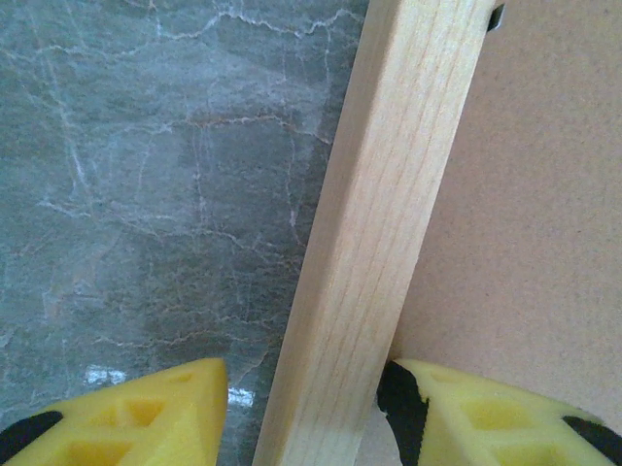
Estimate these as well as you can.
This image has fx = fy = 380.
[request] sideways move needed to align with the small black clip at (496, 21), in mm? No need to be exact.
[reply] 34 to the right
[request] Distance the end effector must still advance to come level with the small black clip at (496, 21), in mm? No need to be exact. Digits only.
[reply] 12
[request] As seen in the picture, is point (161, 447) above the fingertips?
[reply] no
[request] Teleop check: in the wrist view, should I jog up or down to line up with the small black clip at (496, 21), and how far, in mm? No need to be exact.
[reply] 77 up
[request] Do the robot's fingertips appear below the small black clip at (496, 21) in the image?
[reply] yes
